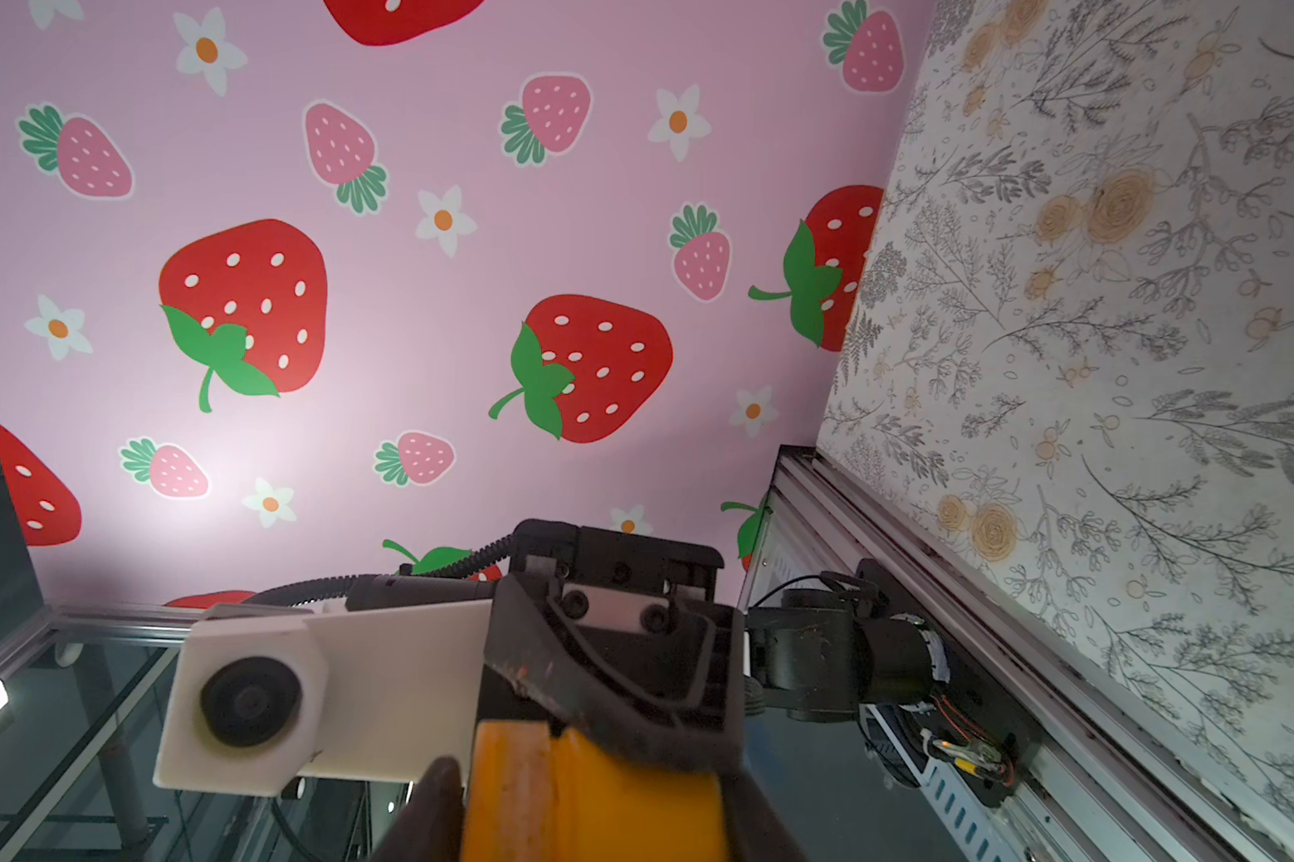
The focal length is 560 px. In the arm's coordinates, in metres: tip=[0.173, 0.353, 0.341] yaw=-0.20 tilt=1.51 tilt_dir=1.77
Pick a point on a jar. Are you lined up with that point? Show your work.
Jar: at (624, 848)
Where the gripper would land if lowered straight down: right of the picture
Gap right in the picture ≈ 0.024 m (as if seen from straight overhead; perspective puts the point's pixel left of the landing spot)
Gap up in the picture ≈ -0.012 m
Picture right, in the arm's axes = (cos(yaw), sin(yaw)) = (cos(-0.20), sin(-0.20)) = (0.980, -0.199)
Picture up, in the arm's axes = (-sin(yaw), cos(yaw)) = (0.199, 0.980)
Move = gap right × picture right + gap up × picture up = 0.024 × (0.980, -0.199) + (-0.012) × (0.199, 0.980) = (0.021, -0.017) m
Goal = tip + move = (0.173, 0.353) + (0.021, -0.017) = (0.194, 0.336) m
Length of the move = √(0.021² + (-0.017)²) = 0.027 m
Lined up (within 0.02 m)? 0.027 ≥ 0.02, so no
